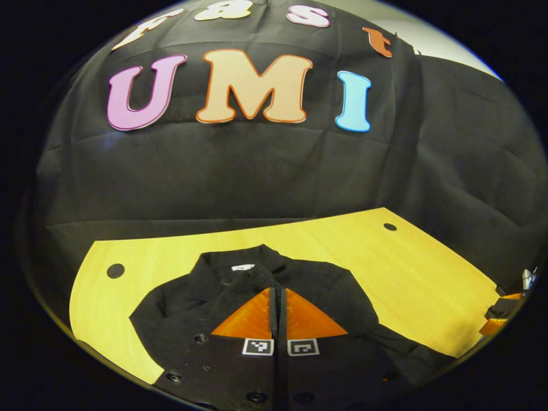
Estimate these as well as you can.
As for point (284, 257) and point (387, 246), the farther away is point (387, 246).
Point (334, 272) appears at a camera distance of three hundred twenty-six millimetres.
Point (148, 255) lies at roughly three hundred thirty-seven millimetres from the camera.
